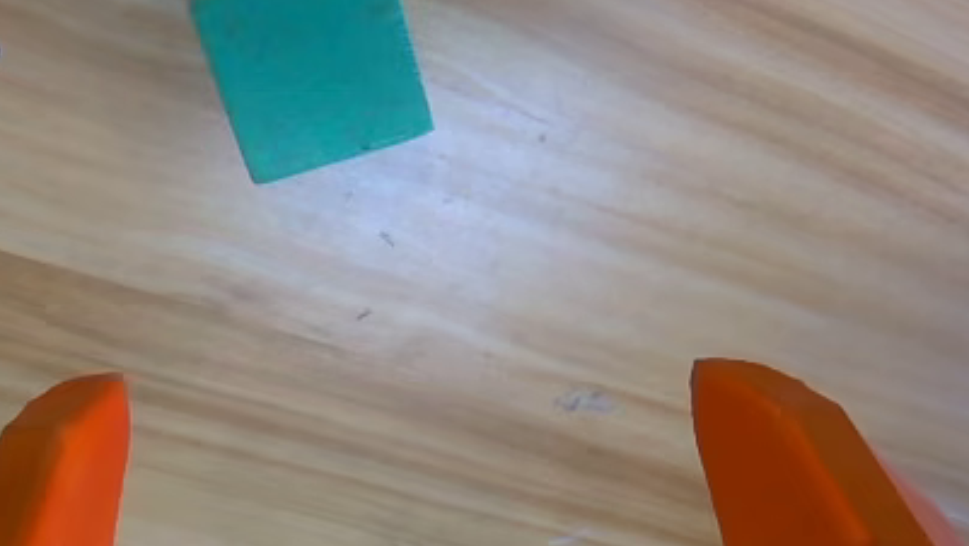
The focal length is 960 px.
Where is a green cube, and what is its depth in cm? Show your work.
Position in the image: (308, 49)
Endpoints: (218, 85), (406, 22)
Apparent size = √((406 - 218)² + (85 - 22)²) = 198 px
Real size ≈ 3.9 cm
Depth = focal length × real size / apparent size = 960 × 3.9 / 198 = 18.9 cm
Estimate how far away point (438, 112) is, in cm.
23.6
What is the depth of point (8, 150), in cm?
24.0
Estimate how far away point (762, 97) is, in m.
0.235
